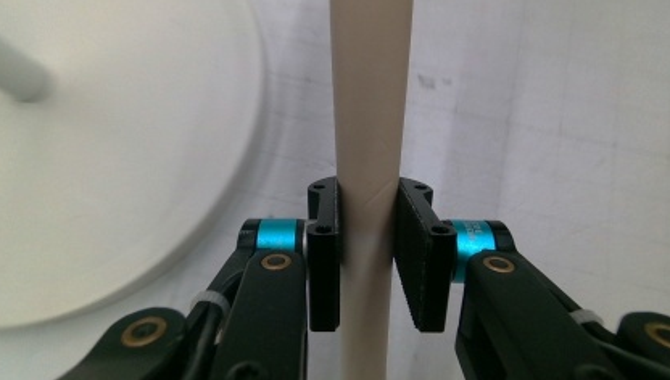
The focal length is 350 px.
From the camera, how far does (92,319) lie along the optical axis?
0.466 feet

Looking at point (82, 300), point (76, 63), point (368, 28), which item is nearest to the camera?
point (368, 28)

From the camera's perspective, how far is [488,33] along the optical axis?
17.1 centimetres

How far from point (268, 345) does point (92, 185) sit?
133 millimetres

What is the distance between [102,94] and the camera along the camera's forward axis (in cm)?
15.3

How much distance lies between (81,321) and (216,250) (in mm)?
62

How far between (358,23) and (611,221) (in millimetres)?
145

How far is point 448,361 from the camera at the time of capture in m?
0.136

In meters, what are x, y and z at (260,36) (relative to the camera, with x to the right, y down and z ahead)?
(-0.034, -0.071, 0.160)

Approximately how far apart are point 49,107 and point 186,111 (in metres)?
0.062

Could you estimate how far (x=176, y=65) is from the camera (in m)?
0.156

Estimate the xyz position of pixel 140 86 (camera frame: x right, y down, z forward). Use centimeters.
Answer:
(-8.7, -4.6, 15.4)

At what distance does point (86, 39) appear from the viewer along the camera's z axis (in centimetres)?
15.9

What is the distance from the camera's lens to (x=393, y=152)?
80 mm

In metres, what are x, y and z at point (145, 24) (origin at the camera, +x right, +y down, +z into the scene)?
(-0.089, -0.077, 0.161)

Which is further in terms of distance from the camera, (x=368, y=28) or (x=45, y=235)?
(x=45, y=235)

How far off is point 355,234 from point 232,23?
12.9 cm

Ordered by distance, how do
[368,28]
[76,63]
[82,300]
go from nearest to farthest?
1. [368,28]
2. [82,300]
3. [76,63]

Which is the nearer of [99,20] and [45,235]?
[45,235]

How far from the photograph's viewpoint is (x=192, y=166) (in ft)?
0.475

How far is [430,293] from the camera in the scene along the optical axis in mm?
76
